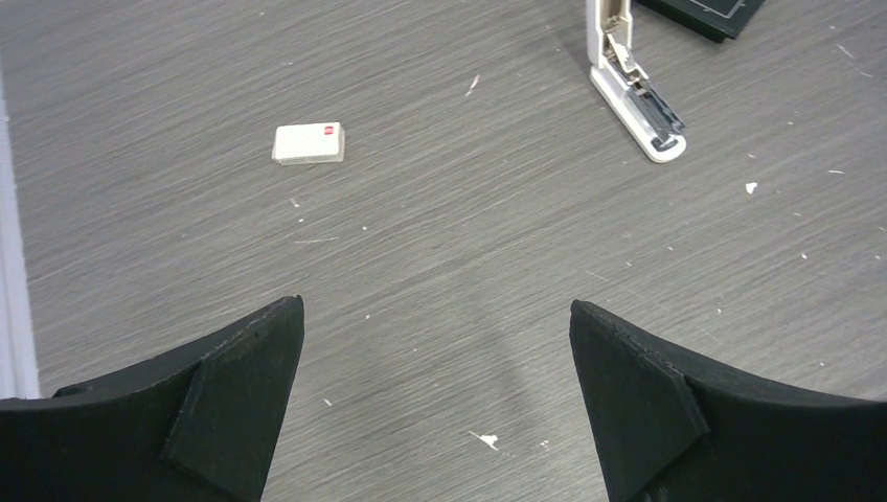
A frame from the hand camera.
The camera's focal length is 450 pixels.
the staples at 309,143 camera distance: 38 cm
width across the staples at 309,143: 3 cm
